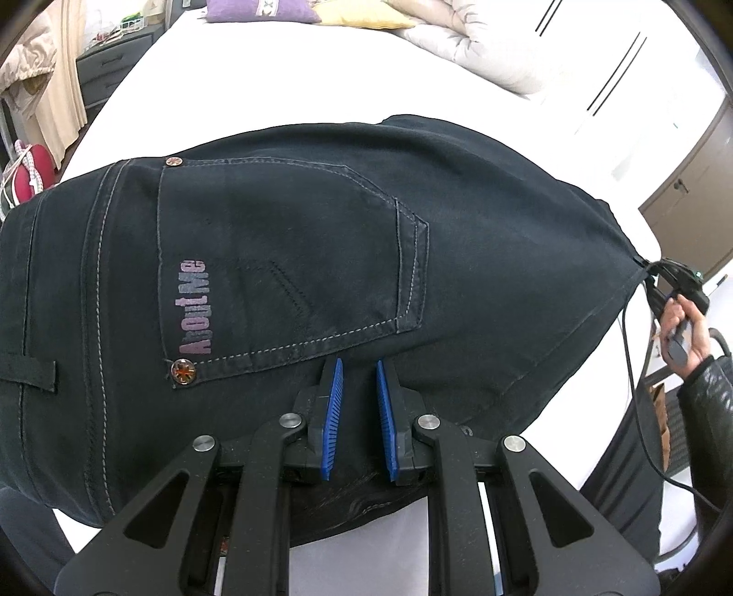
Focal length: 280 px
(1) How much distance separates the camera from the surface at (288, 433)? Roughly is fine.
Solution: ~7 centimeters
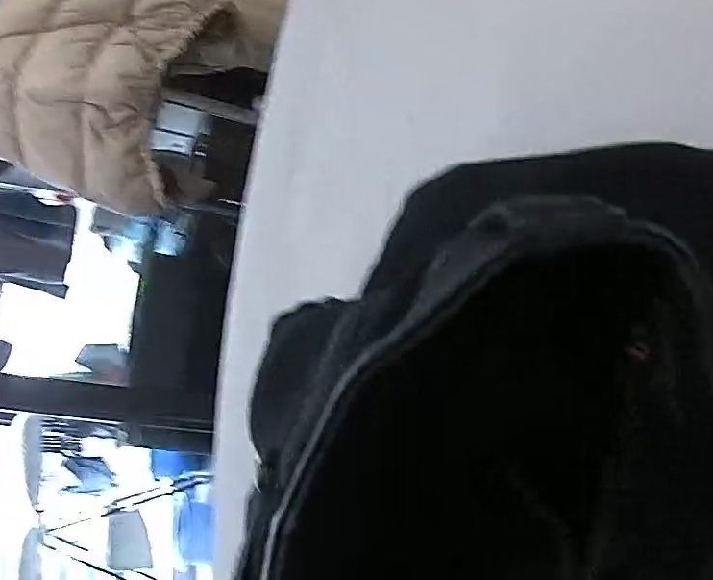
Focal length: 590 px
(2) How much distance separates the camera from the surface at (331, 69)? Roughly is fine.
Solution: ~41 centimeters
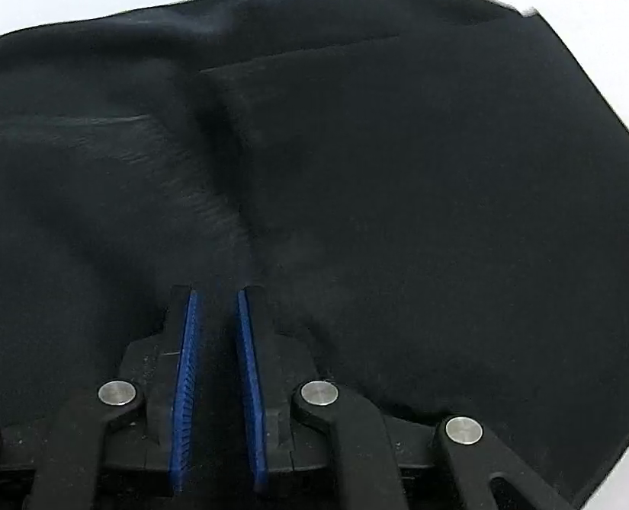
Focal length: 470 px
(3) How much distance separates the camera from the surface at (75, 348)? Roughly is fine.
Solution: ~11 centimeters
